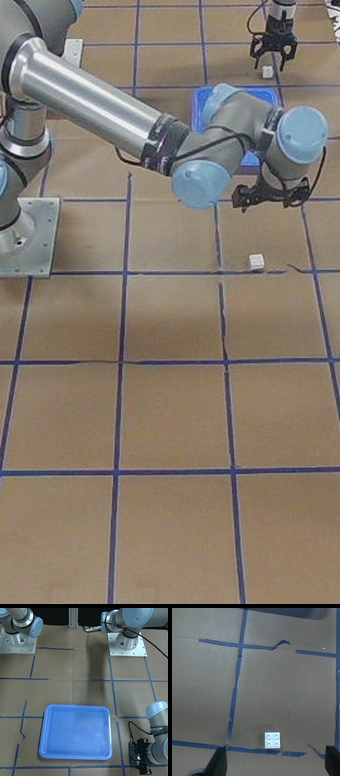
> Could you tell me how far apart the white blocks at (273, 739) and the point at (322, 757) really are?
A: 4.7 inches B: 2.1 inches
A
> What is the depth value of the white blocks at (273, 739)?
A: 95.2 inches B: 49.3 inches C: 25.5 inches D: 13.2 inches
D
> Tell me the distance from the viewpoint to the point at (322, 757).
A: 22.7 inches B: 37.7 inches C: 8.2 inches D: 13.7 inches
D
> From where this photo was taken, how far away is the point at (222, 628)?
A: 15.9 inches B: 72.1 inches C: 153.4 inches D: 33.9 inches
A
